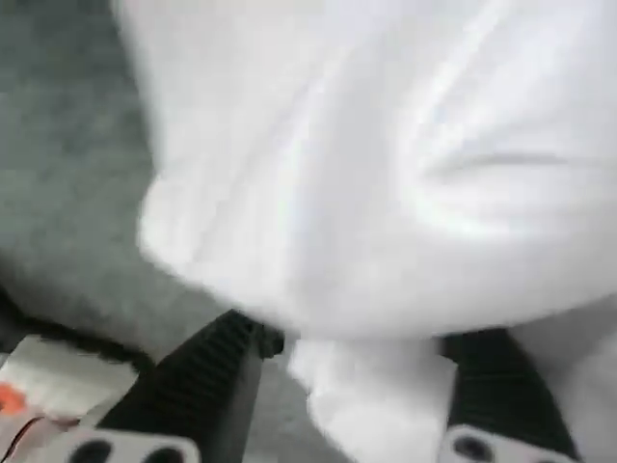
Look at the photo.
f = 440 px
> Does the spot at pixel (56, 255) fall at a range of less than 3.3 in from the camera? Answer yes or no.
no
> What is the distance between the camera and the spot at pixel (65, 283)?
6.9 in
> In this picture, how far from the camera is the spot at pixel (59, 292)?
7.1 in
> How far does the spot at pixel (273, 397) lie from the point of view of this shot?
7.9 in
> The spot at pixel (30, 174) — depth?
5.5 in
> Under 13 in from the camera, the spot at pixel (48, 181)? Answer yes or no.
yes
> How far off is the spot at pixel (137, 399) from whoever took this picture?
3.3 in
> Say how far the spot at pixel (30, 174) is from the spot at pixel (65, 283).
2.1 in
